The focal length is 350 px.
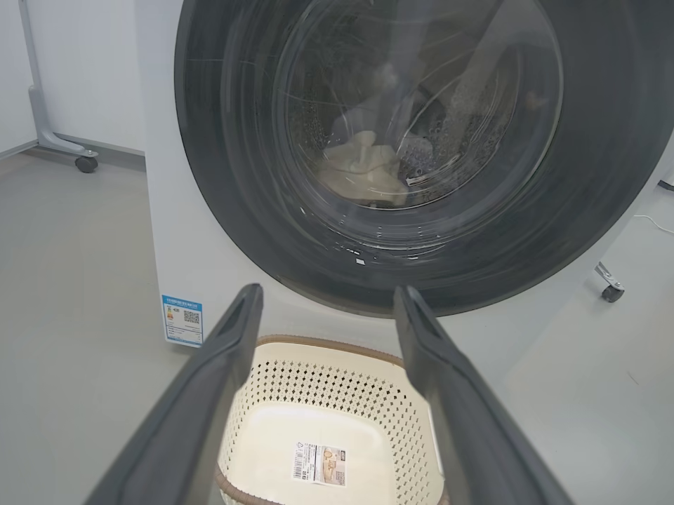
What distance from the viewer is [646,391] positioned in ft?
2.687

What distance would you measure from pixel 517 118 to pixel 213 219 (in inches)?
15.19

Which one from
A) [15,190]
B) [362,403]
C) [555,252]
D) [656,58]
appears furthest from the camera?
[15,190]

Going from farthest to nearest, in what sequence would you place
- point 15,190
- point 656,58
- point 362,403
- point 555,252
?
point 15,190, point 362,403, point 555,252, point 656,58

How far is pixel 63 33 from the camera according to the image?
84.7cm

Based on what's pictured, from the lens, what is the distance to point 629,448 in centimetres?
67.6

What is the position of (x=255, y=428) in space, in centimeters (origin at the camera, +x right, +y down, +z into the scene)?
(-13.1, 28.2, 54.8)

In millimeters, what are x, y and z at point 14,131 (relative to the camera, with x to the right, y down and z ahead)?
(-917, -344, 903)

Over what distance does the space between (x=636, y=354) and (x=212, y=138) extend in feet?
3.802

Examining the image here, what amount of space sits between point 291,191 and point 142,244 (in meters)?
0.613

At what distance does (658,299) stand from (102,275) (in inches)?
67.83

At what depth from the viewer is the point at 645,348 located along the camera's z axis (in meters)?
0.959

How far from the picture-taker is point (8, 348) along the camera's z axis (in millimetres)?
566

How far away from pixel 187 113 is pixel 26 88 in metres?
0.972

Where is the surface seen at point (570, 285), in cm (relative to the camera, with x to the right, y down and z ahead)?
(31.5, 4.5, 47.1)

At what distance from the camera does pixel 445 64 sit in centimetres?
37.7

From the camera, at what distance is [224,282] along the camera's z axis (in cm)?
51.7

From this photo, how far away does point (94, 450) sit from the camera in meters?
0.477

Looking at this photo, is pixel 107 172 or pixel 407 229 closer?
pixel 407 229

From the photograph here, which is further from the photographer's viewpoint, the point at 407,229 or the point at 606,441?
the point at 606,441

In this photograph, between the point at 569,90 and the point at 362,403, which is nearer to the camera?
the point at 569,90

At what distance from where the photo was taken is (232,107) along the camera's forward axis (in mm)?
358

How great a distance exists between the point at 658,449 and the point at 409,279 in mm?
702
